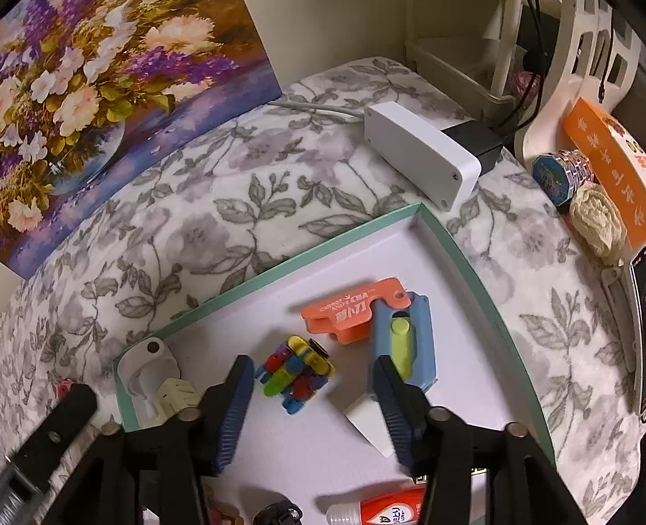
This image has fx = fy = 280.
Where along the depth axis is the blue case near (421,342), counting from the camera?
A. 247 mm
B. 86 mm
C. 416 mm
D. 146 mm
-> D. 146 mm
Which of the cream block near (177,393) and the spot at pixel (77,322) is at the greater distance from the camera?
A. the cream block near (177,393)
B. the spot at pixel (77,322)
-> B. the spot at pixel (77,322)
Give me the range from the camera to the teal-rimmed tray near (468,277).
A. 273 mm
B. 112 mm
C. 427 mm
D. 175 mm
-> D. 175 mm
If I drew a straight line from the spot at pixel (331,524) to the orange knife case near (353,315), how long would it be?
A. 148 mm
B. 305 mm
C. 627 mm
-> A. 148 mm
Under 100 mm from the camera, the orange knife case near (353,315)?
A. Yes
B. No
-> B. No
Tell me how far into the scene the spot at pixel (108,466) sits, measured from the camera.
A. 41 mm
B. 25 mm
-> A. 41 mm
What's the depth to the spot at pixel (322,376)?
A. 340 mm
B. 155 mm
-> B. 155 mm
